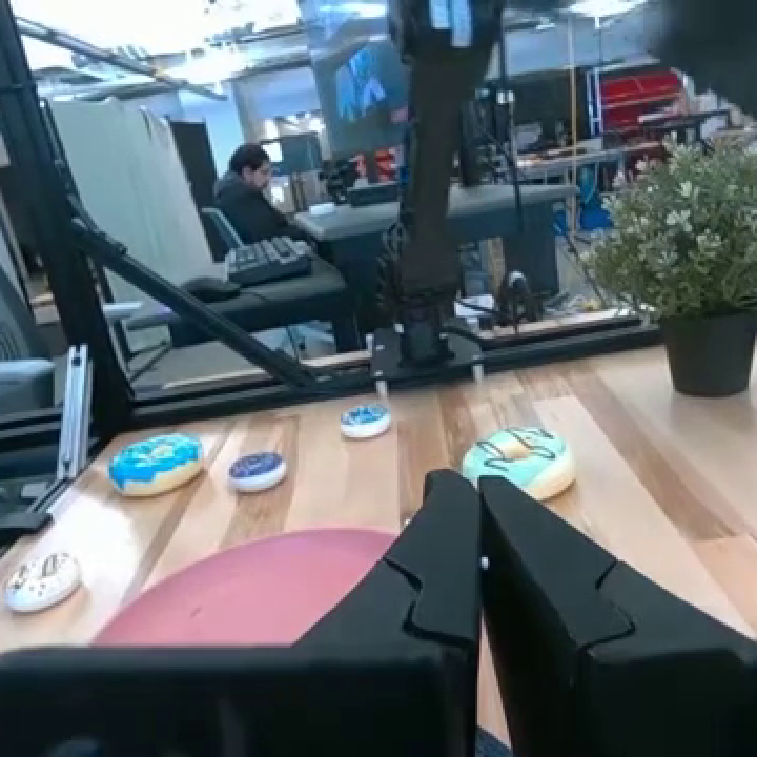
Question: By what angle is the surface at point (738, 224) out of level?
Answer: Around 74°.

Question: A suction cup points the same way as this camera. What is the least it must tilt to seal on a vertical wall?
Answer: Around 19°.

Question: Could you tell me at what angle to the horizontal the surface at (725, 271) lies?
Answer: Around 74°.

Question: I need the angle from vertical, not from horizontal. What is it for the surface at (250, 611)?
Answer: Around 87°.

